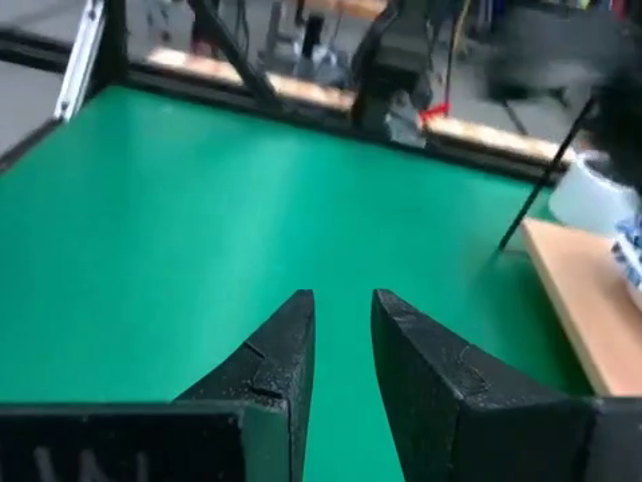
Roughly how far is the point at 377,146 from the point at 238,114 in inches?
8.18

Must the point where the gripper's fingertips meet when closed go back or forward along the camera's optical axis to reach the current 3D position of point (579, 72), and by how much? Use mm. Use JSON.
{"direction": "forward", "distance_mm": 54}

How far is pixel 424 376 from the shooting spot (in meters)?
0.073

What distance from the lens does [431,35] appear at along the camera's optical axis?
52.5cm

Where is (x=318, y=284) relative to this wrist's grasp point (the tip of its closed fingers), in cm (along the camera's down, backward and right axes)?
(2.0, -27.9, -1.0)

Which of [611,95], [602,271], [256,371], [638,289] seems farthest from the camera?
[602,271]

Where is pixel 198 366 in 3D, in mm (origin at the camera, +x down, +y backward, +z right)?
(86, -298, -85)

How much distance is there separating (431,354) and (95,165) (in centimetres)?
46.6

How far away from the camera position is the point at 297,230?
0.441 meters

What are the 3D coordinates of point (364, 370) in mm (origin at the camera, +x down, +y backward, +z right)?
(97, -329, 33)

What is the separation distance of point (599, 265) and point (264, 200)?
343mm

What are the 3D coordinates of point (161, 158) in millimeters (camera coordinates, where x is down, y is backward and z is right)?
(-93, -488, -182)

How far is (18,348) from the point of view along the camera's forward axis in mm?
276

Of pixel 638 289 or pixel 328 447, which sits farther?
pixel 638 289

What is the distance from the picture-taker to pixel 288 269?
1.291 ft

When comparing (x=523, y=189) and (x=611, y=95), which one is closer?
(x=611, y=95)

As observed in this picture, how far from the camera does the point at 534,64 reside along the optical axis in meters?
0.173

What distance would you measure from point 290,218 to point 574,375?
0.295m

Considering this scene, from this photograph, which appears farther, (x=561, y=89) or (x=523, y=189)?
(x=523, y=189)

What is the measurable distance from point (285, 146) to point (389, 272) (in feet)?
0.817

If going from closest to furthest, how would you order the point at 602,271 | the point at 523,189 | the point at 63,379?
the point at 63,379 < the point at 602,271 < the point at 523,189

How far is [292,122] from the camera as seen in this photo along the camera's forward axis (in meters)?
0.627

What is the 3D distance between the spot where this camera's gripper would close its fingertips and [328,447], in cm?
20.1

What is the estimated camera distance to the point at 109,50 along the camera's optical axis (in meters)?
0.591

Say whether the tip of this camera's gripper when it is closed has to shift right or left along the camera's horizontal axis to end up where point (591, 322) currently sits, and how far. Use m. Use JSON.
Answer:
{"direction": "right", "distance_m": 0.214}

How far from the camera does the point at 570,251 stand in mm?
437

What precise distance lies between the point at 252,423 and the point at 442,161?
655mm
